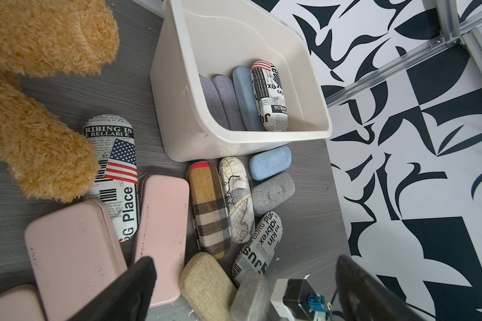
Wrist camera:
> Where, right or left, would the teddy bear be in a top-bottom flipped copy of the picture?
Left
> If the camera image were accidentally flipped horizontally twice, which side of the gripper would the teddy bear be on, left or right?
Left
